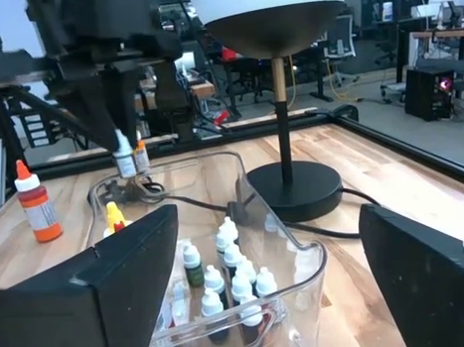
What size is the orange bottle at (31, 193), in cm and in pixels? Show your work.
True size: about 12.2 cm
Edges: (17, 159), (51, 240)
Apparent size = sqrt((51 - 17)^2 + (240 - 159)^2) = 88 px
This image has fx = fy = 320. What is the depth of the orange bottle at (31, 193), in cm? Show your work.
Depth = focal length * true size / apparent size = 320 * 12.2 / 88 = 44.4 cm
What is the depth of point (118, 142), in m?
0.300
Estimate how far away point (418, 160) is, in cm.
54.5
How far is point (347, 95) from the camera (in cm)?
425.2
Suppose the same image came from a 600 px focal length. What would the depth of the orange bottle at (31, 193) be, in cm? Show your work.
Depth = focal length * true size / apparent size = 600 * 12.2 / 88 = 83.2 cm
